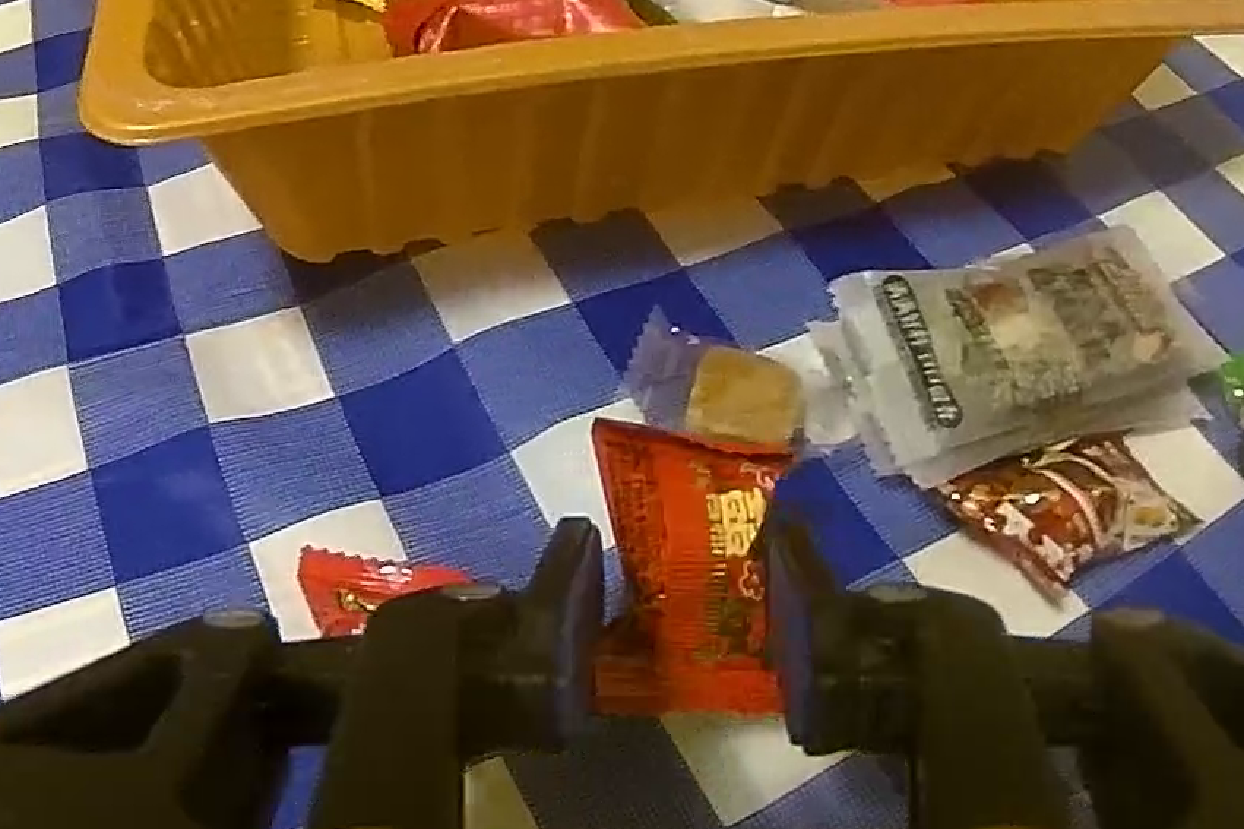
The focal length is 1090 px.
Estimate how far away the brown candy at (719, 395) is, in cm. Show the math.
Real size ≈ 3.8 cm
Opposite edges: (630, 357), (805, 432)
Apparent size = sqrt((805 - 630)^2 + (432 - 357)^2) = 190 px
Distance from the camera = focal length * real size / apparent size = 1090 * 3.8 / 190 = 21.8 cm
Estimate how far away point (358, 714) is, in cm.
7.7
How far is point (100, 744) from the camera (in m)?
0.07
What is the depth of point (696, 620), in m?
0.15
